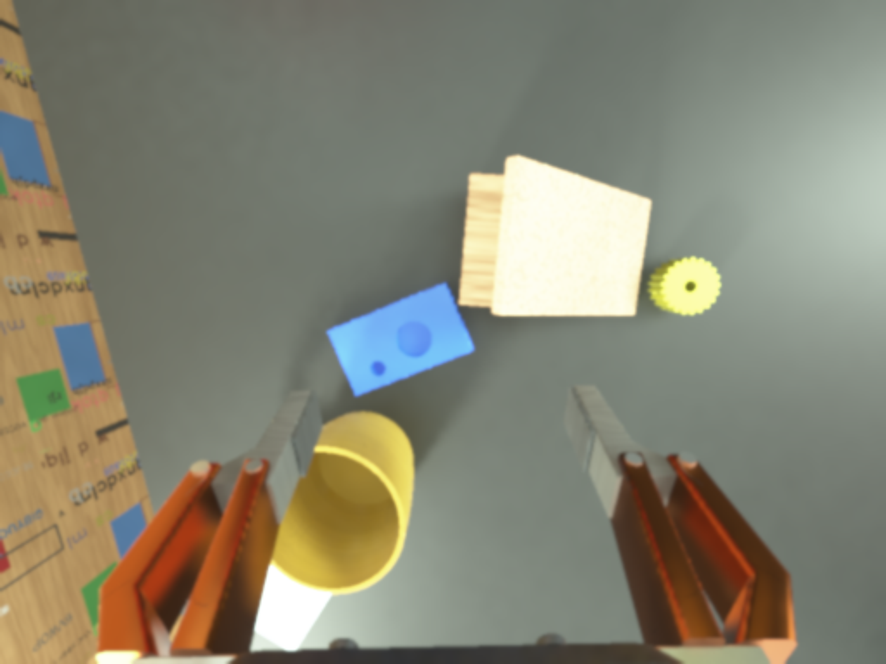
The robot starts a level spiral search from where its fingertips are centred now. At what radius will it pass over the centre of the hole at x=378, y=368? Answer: 4.3cm
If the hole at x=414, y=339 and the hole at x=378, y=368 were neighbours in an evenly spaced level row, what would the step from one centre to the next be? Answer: 2.7cm
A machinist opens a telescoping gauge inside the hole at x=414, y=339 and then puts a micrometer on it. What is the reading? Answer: 2.0cm
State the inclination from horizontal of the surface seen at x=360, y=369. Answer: 1 degree
